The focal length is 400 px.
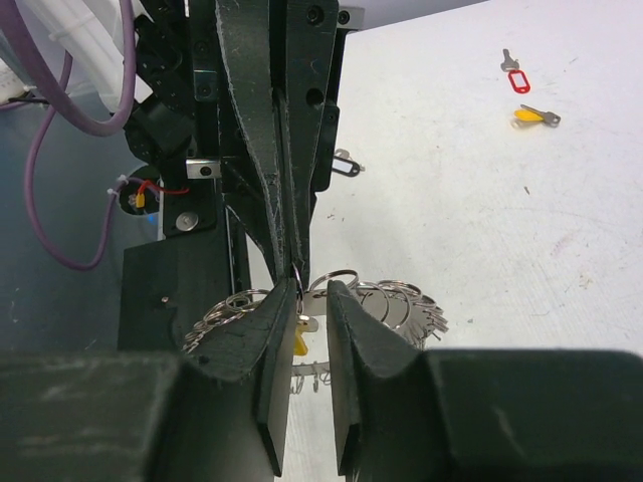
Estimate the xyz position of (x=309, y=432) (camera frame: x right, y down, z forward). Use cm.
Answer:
(-0.9, 18.1, 36.9)

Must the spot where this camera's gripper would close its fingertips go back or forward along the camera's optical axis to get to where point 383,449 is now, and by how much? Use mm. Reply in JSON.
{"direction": "back", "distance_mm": 98}

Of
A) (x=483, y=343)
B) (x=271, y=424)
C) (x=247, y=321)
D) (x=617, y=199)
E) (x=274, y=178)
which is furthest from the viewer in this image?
(x=617, y=199)

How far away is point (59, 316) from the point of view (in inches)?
18.39

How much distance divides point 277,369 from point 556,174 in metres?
0.507

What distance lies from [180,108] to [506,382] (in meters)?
0.328

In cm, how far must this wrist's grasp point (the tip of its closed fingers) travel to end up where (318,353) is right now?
27.5

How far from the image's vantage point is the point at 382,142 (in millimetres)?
541

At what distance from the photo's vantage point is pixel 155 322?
445mm

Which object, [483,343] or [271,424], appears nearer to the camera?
[271,424]

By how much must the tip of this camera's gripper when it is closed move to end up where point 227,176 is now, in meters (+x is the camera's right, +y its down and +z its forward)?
(-0.043, -0.050, 0.046)

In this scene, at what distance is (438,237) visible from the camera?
17.91 inches

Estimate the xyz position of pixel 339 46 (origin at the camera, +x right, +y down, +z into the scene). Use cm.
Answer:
(0.9, -9.2, 18.7)

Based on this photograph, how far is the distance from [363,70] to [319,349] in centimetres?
44.3

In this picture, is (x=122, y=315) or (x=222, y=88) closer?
(x=222, y=88)

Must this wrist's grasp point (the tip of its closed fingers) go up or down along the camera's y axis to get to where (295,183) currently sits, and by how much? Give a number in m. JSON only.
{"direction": "up", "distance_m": 0.042}

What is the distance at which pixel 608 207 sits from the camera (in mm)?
446

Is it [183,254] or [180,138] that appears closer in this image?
[180,138]

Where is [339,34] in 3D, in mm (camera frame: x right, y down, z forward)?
(9, -96, 184)

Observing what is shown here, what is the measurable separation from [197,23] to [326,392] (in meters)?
0.331

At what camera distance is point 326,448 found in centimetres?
36.0

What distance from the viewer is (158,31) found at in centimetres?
27.2

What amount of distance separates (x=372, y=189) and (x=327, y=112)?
0.311 metres

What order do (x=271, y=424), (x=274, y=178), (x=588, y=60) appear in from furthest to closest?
(x=588, y=60) > (x=274, y=178) > (x=271, y=424)

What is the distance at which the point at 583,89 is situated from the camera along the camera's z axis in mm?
540

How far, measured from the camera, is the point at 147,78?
302mm

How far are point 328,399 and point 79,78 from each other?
666 mm
